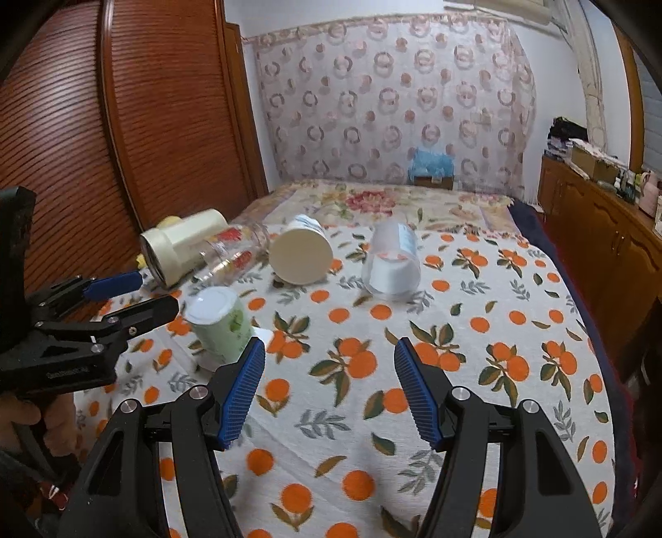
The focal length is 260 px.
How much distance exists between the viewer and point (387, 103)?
5.325ft

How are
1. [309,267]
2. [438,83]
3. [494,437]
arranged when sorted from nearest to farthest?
[494,437], [309,267], [438,83]

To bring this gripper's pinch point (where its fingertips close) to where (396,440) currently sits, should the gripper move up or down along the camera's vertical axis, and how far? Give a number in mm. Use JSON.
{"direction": "down", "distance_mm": 74}

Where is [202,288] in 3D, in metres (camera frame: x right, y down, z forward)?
(-0.175, 0.013, 0.322)

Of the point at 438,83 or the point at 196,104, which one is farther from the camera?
the point at 438,83

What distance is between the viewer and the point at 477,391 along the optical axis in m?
0.161

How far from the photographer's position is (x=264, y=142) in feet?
6.863

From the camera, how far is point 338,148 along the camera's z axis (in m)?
1.986

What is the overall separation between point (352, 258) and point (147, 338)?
0.288 meters

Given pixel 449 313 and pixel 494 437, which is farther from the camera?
pixel 449 313

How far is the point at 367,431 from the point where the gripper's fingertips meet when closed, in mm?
79

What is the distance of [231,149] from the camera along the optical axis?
3.823 feet

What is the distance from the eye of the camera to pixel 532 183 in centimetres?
151.8

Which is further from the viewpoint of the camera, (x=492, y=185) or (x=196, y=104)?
(x=492, y=185)

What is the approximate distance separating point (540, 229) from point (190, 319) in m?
1.272

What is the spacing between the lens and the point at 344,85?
1.621m

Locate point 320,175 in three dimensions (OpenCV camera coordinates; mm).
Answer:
(-86, -944, 2196)

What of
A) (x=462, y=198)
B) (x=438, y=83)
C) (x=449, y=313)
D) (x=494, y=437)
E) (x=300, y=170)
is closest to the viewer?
(x=494, y=437)

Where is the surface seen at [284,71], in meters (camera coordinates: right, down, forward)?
(-0.393, -1.795, 1.641)

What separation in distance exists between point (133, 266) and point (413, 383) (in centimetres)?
71.3

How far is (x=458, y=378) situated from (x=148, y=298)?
412mm

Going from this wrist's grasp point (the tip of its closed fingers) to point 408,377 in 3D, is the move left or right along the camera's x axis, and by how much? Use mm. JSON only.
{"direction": "right", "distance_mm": 32}

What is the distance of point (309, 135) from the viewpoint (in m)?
1.986

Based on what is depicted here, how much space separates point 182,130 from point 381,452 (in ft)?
4.053

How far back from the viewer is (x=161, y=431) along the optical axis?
2.33 inches

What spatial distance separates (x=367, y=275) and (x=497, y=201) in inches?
50.37

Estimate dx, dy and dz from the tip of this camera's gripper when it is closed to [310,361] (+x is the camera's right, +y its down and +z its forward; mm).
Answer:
(-18, 34, 83)
